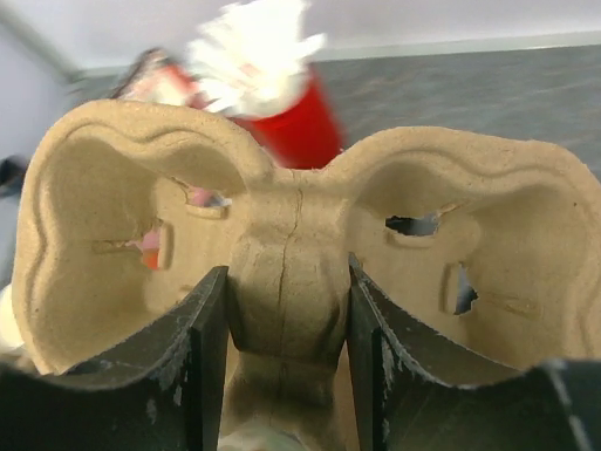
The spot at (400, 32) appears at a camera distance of 68.5 centimeters.
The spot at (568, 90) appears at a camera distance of 57.8 centimeters.
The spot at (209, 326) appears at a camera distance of 9.9 centimeters.
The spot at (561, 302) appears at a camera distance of 14.7 centimeters.
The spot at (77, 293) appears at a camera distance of 17.0 centimeters.
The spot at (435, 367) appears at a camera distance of 7.2 centimeters.
